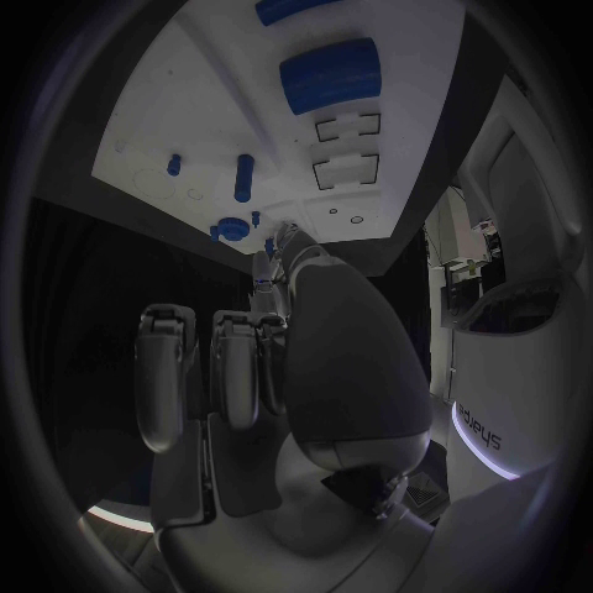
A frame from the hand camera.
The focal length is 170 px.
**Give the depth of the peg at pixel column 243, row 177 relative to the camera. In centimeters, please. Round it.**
about 14 centimeters

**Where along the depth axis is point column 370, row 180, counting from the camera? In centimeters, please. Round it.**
about 16 centimeters

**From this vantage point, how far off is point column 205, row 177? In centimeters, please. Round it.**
about 17 centimeters

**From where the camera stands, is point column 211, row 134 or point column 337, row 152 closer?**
point column 211, row 134

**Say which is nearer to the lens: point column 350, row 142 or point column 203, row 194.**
point column 350, row 142

